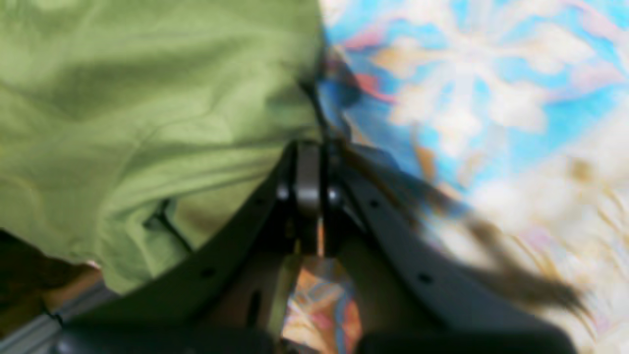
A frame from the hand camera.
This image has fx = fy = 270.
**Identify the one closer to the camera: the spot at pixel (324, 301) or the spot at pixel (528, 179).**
Closer: the spot at pixel (528, 179)

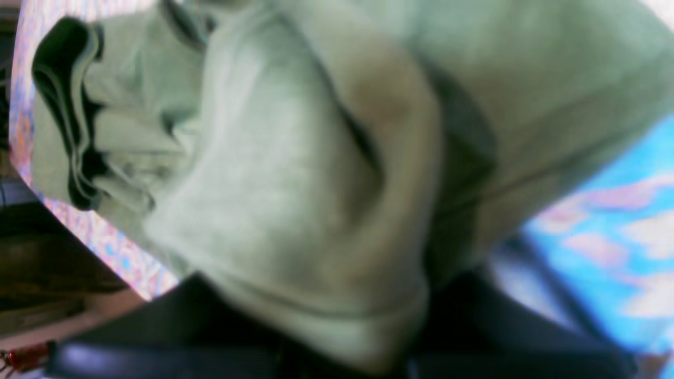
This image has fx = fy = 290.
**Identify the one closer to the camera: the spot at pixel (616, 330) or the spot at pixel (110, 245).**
Closer: the spot at pixel (616, 330)

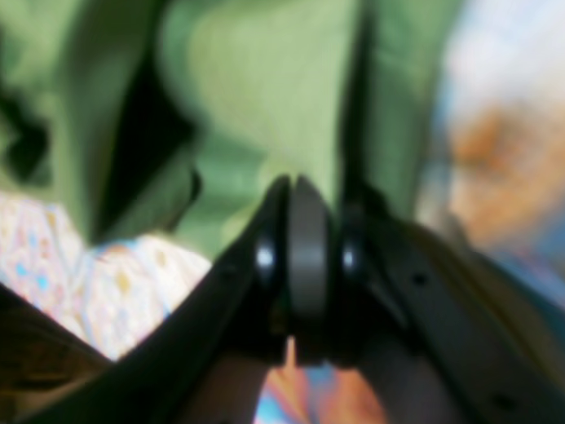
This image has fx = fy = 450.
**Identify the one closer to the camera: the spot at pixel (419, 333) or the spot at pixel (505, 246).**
Closer: the spot at pixel (419, 333)

